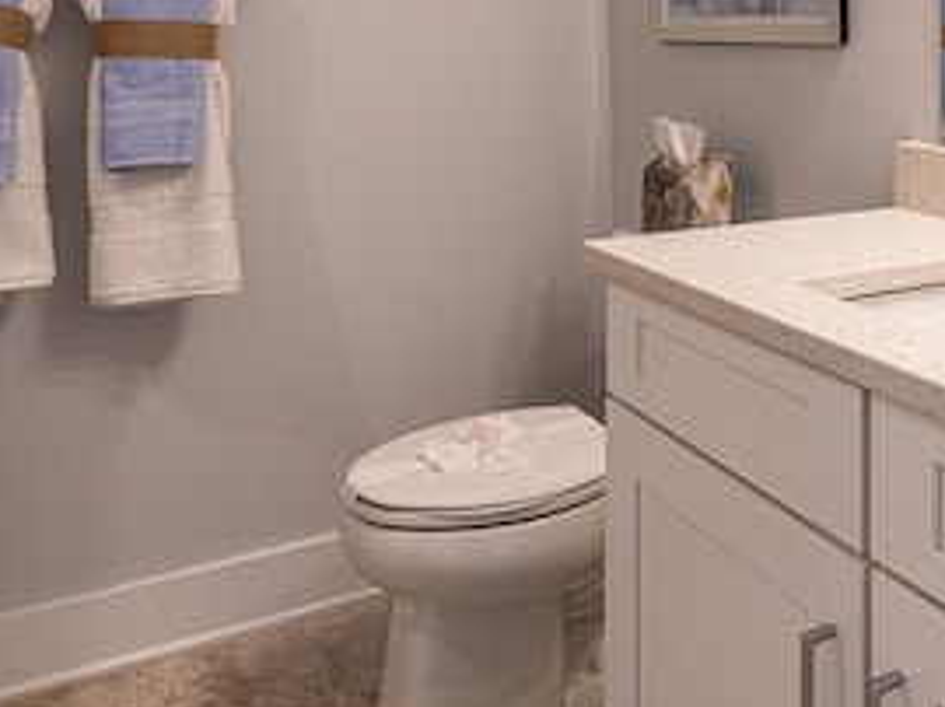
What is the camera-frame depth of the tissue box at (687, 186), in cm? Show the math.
Opposite edges: (641, 192), (734, 192)
Actual size across the line of sight ≈ 17.1 cm
Size in pixels = 734 − 641 = 93 px
Focal length ≈ 1150 px
Depth = focal length × actual size ÷ size in pixels = 1150 × 17.1 ÷ 93 = 211.5 cm
